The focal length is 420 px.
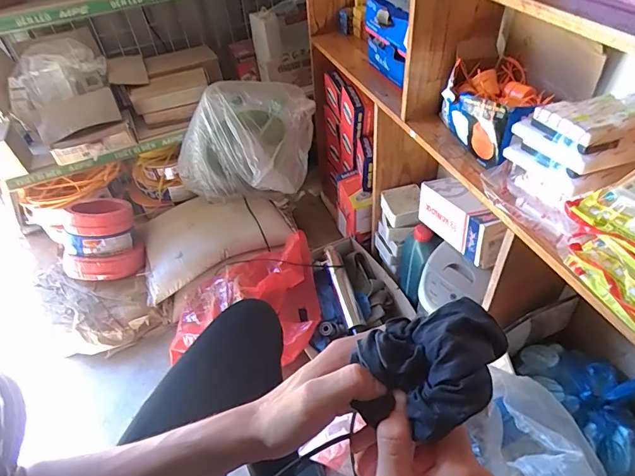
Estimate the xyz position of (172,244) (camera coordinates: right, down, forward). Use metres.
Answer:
(-0.530, 0.024, 1.529)

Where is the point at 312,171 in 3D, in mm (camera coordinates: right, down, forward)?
(-19, -271, 1706)

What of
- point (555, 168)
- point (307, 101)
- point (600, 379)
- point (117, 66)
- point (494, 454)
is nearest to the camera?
point (494, 454)

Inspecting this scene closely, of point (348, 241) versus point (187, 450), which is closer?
point (187, 450)

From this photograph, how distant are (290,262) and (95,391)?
0.751 meters

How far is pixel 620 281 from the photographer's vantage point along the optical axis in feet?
1.635

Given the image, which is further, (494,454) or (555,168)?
(555,168)

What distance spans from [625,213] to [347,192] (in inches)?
36.92

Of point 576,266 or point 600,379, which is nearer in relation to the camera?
point 576,266

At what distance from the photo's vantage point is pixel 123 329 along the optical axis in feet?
4.426

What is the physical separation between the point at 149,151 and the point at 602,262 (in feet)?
4.561

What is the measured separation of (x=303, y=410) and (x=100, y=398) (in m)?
1.323

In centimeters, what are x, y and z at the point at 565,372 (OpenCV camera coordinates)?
(48.3, 26.3, 81.8)

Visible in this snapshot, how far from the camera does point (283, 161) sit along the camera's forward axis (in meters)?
1.393

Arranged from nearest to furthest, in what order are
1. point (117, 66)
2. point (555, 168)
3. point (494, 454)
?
point (494, 454) → point (555, 168) → point (117, 66)

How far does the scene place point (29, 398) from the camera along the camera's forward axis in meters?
1.360

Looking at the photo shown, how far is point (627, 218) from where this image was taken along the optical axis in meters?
0.461

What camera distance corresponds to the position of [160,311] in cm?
139.0

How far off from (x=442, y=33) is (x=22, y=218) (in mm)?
1836

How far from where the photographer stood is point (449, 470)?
254mm

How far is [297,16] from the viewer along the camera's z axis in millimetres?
1464

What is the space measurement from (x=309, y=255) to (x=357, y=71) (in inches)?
22.22

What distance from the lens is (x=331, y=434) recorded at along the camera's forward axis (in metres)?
0.909
